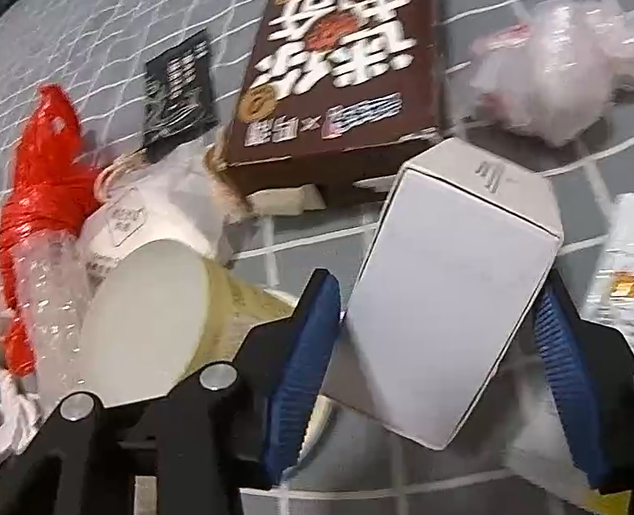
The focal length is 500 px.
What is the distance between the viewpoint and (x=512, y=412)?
0.15m

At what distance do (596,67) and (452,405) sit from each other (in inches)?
5.10

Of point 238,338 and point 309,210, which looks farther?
point 309,210

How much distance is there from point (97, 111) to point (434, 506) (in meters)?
0.37

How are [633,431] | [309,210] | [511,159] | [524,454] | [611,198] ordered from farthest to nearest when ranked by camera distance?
[309,210]
[511,159]
[611,198]
[524,454]
[633,431]

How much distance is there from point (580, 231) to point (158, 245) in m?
0.16

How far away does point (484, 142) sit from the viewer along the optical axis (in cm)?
20.2

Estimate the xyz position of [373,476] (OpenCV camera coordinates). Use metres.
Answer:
(0.016, 0.078, 0.164)

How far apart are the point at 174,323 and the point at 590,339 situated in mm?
115

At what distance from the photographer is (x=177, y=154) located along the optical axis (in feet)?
0.88

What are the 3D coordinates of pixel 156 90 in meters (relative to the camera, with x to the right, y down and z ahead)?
(-0.124, -0.116, 0.341)

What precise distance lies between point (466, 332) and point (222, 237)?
0.490ft

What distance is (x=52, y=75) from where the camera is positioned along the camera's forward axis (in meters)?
0.49

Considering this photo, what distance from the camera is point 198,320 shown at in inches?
5.68

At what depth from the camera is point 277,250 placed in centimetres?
23.3

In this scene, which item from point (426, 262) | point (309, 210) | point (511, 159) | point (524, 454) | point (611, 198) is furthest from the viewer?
point (309, 210)

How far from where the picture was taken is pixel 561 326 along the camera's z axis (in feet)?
0.29

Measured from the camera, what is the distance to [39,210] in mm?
254

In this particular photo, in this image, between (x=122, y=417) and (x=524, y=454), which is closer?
(x=122, y=417)

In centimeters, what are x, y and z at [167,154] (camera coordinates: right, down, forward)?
(-9.4, -5.9, 29.4)

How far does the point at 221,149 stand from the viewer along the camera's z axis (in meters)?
0.21

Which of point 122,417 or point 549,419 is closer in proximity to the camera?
point 122,417

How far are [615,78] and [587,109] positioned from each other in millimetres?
21
